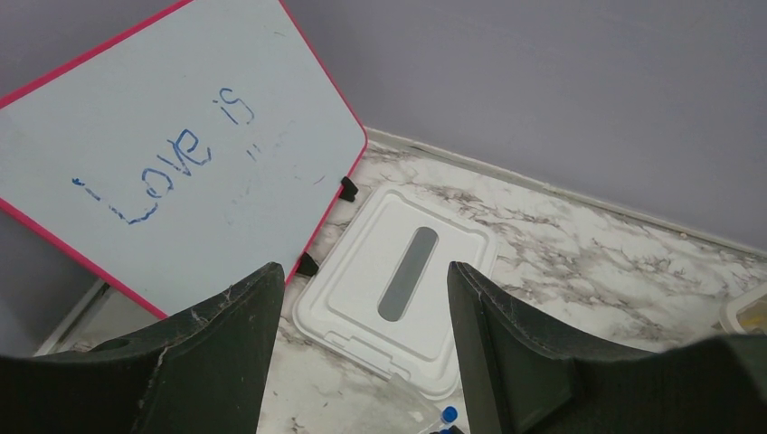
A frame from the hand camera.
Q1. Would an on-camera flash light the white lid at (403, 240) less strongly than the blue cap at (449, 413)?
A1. yes

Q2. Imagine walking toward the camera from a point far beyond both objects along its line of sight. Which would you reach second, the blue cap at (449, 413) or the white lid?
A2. the blue cap

